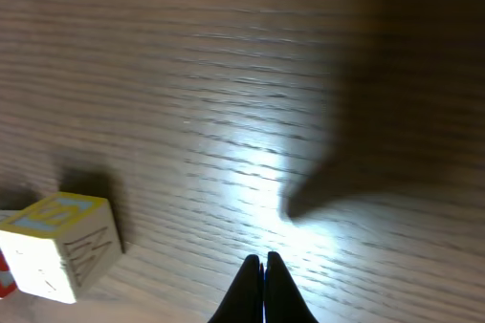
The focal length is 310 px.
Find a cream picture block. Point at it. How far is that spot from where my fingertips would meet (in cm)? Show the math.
Where the fingertips would meet: at (256, 279), depth ~ 9.5 cm
Cream picture block: at (59, 242), depth ~ 11.1 cm
Forward = object depth - fingertip depth = 11.1 - 9.5 = 1.6 cm
Right of the fingertips ~ -7.1 cm
Down from the fingertips ~ -0.7 cm
Total distance = sqrt(forward**2 + right**2 + down**2) = sqrt(1.6**2 + (-7.1)**2 + (-0.7)**2) = 7.3 cm
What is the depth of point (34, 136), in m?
0.130
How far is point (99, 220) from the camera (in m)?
0.128
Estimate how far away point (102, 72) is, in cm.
10.8
